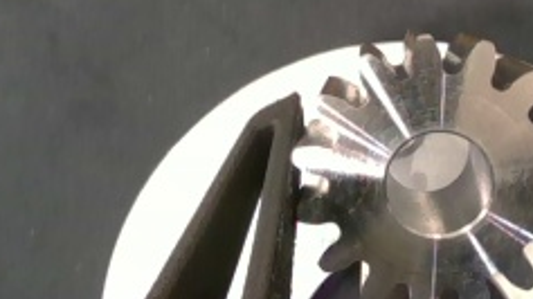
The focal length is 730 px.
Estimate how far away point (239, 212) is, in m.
0.10
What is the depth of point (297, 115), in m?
0.12
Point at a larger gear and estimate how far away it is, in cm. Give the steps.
Location: (403, 136)
Endpoints: (434, 40), (444, 289)
Size in pixels = √((444 - 434)² + (289 - 40)²) = 249 px
True size ≈ 3.6 cm
Depth = focal length × true size / size in pixels = 730 × 3.6 / 249 = 10.6 cm
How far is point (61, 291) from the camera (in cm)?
16.9
